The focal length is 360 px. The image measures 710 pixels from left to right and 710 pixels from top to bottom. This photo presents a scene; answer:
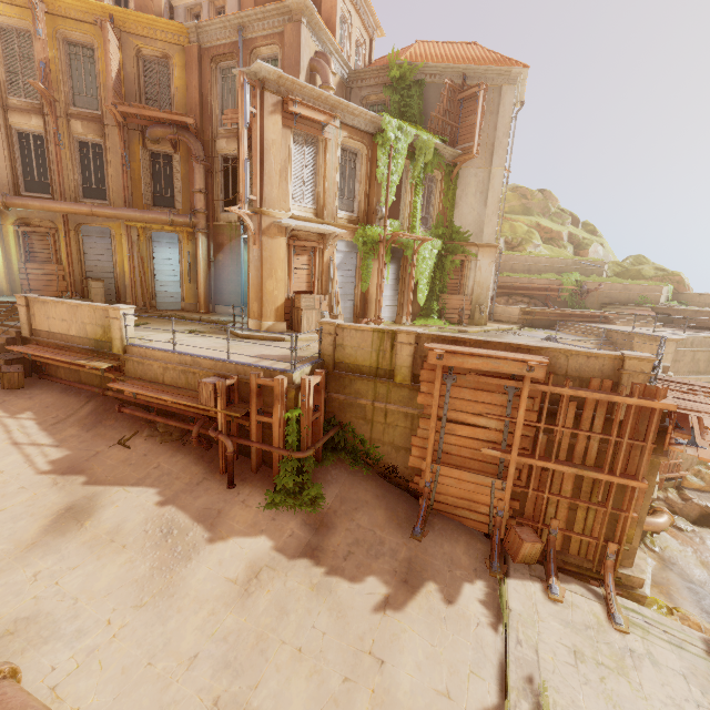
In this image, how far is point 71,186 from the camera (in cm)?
1641

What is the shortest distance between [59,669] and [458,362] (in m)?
8.94

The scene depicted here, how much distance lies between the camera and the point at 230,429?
32.4ft

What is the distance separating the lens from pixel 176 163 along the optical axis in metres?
17.5

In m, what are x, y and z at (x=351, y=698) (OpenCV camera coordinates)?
(-0.06, 5.26, 5.44)

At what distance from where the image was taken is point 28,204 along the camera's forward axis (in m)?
15.1

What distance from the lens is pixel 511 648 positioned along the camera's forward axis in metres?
6.51

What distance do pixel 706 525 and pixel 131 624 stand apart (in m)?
20.2

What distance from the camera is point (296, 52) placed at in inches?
578

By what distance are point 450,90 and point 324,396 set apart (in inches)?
687

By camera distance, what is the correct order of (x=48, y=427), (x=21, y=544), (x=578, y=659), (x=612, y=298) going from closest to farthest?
(x=578, y=659) < (x=21, y=544) < (x=48, y=427) < (x=612, y=298)

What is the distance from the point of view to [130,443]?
33.4 feet

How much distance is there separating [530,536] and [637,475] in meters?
2.75

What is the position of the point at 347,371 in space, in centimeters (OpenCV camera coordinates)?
(-21, 48, 1054)

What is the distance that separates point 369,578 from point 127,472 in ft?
22.0

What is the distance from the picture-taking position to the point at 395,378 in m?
9.91

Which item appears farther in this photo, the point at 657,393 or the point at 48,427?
the point at 48,427

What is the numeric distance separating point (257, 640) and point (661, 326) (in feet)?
87.9

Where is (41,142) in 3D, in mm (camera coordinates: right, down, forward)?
(-14166, -9603, 16047)

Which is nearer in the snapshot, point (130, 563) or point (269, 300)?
point (130, 563)

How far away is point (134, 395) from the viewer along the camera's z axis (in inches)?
418

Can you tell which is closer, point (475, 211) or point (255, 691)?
point (255, 691)

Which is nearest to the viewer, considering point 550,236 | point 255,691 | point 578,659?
point 255,691
